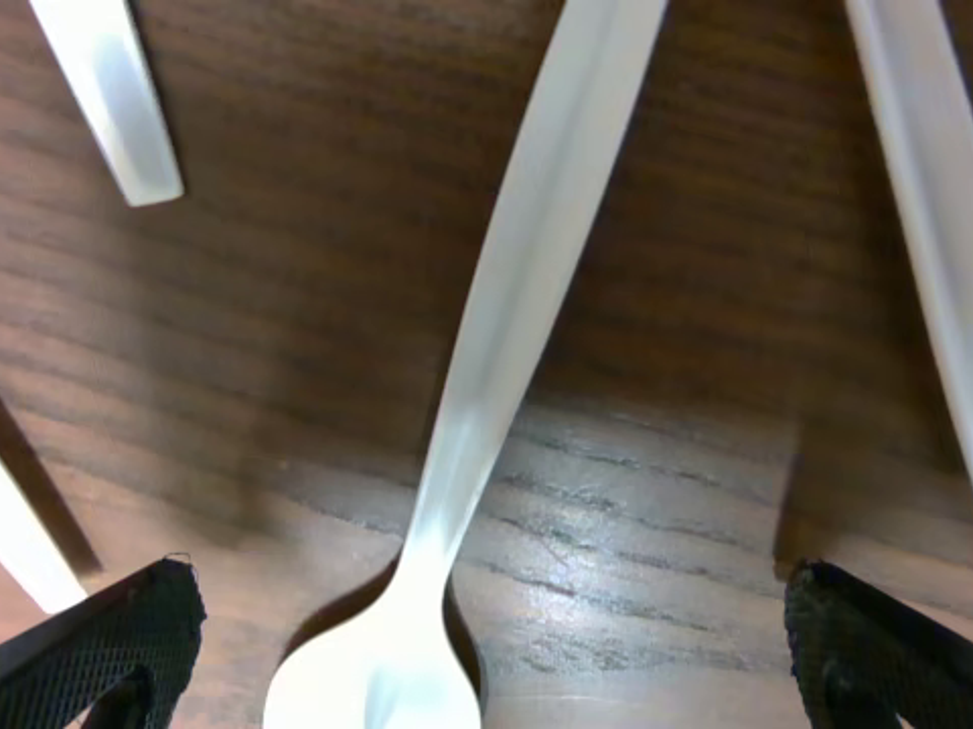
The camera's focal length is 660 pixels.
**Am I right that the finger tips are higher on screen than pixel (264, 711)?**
yes

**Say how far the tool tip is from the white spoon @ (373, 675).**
2.8 cm

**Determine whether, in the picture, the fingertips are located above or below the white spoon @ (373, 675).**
above

